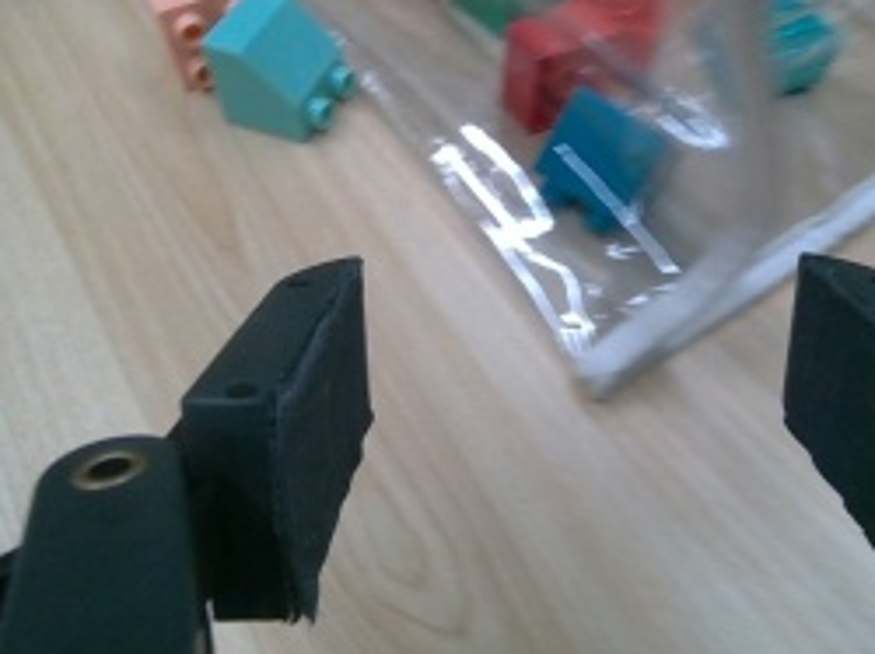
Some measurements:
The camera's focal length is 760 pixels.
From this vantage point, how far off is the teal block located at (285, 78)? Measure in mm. Around 227 millimeters.
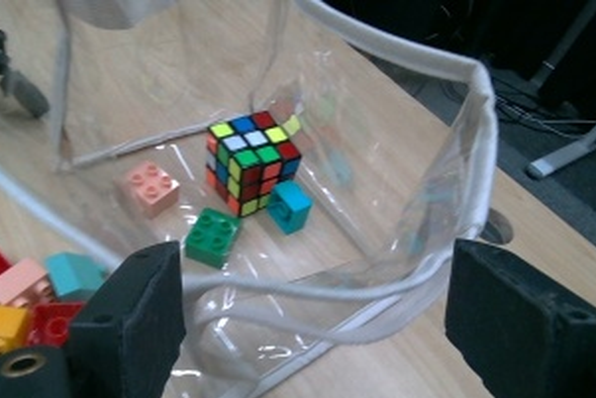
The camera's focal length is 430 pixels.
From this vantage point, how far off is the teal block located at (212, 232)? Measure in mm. Around 330 millimeters.
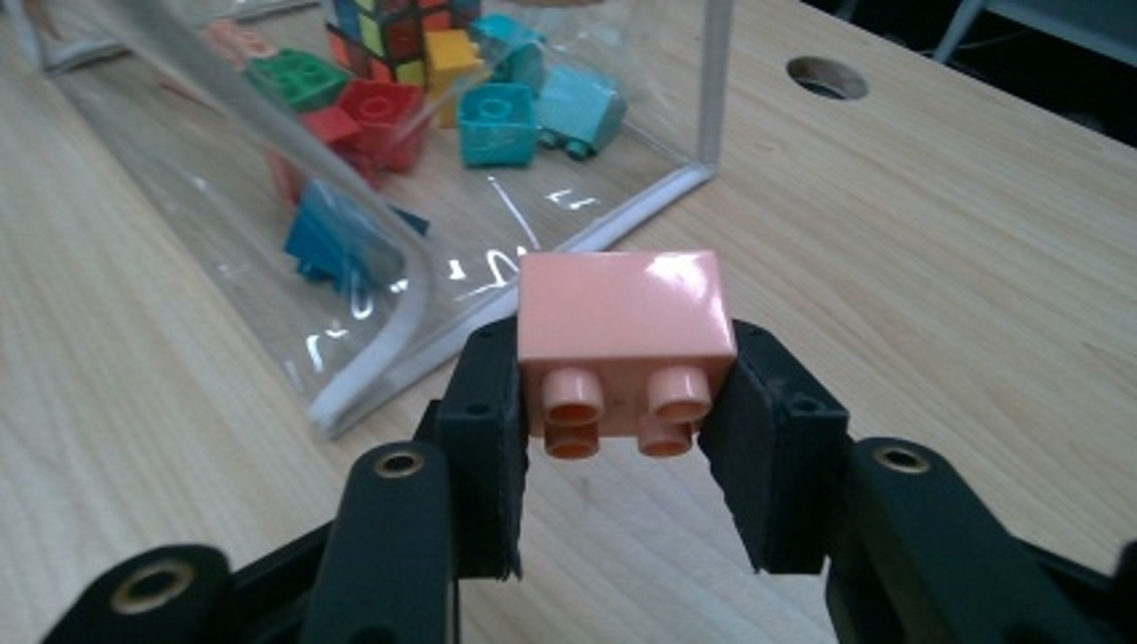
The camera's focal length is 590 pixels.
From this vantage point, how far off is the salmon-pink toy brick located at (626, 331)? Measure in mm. Around 86 millimeters.
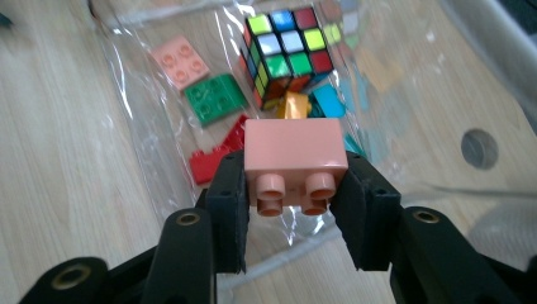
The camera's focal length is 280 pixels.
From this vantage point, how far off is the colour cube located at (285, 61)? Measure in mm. Around 203 millimeters.
